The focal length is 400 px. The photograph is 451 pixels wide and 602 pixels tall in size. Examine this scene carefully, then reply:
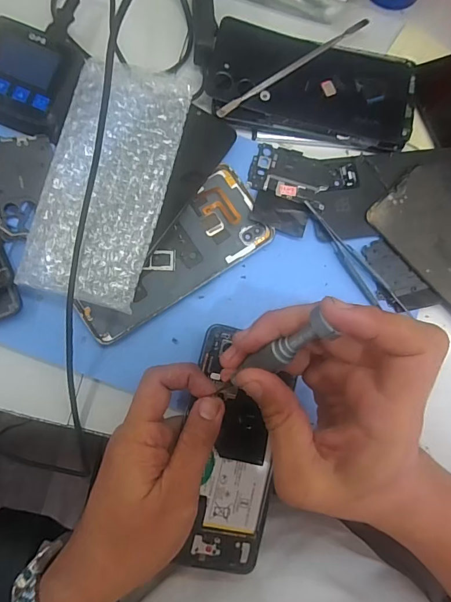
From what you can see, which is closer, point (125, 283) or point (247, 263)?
point (125, 283)

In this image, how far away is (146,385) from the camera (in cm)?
25.4

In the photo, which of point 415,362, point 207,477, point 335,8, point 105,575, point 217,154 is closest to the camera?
point 415,362

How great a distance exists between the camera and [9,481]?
3.367 feet

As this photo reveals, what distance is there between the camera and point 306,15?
1.196 feet

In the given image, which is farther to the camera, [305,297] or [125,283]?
[305,297]

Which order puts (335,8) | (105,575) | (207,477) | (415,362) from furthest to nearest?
1. (335,8)
2. (207,477)
3. (105,575)
4. (415,362)

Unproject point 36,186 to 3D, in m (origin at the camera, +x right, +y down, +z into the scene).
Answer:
(-0.137, -0.083, 0.293)

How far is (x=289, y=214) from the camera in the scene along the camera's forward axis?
322 millimetres

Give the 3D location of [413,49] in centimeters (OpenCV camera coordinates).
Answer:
(17.2, -23.0, 37.0)

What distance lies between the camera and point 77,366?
29.6cm

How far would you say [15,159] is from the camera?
0.291 meters

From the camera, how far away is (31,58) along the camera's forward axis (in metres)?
0.293

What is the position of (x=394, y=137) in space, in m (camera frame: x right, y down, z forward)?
(0.142, -0.137, 0.339)

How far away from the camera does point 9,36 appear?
29.3 cm

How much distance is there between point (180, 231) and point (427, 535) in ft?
0.835

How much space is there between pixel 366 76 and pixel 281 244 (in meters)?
0.164

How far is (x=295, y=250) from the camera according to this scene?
1.062 ft

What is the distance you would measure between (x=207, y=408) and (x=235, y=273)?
4.21 inches

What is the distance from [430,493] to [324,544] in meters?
0.147

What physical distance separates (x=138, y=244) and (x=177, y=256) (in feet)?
0.132

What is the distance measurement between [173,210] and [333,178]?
0.453ft

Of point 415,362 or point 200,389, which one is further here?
point 200,389
